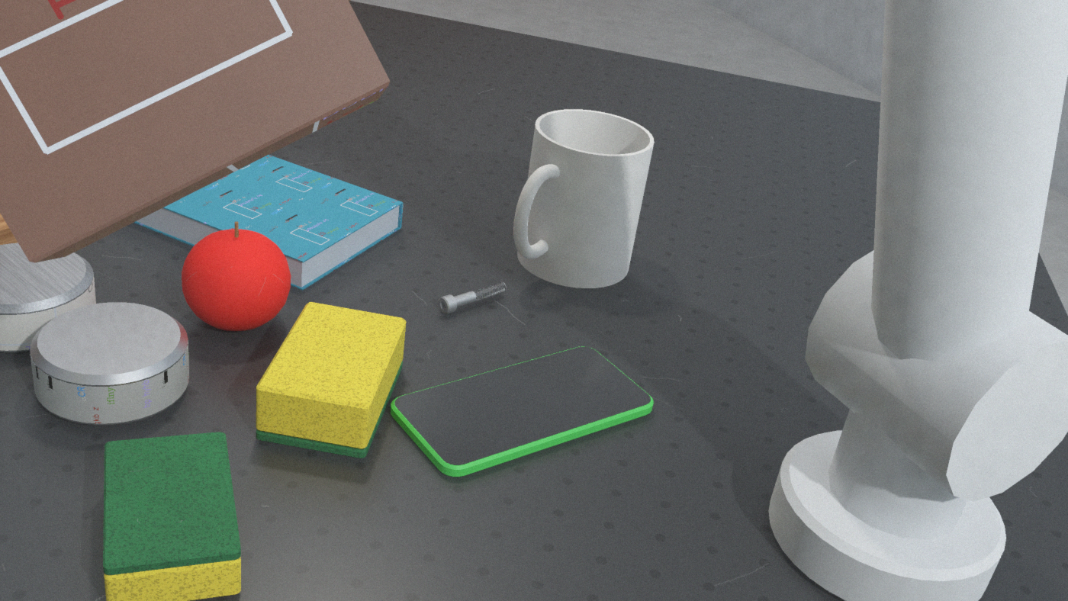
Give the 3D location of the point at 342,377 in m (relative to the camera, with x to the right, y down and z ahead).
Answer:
(-0.109, 0.044, 0.618)

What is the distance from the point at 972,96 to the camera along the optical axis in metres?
0.421

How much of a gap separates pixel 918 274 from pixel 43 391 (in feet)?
1.524

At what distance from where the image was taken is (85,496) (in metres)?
0.563

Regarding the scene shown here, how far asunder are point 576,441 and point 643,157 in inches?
9.25

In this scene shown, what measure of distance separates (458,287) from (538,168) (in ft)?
0.344

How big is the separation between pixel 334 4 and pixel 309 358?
0.400m

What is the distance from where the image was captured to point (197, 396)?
647 mm

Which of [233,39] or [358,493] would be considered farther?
[358,493]

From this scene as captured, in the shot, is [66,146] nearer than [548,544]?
Yes

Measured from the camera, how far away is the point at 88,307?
650 millimetres

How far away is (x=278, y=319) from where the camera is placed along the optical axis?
2.396 feet

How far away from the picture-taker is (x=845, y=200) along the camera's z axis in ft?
3.411

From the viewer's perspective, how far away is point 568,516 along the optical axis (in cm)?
59.9

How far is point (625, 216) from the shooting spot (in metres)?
0.805

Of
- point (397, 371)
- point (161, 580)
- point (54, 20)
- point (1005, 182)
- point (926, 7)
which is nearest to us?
point (54, 20)

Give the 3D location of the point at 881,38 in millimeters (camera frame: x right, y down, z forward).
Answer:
(1068, -806, 3357)

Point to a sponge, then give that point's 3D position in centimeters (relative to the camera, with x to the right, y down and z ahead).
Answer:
(331, 380), at (-11.4, 4.5, 61.5)
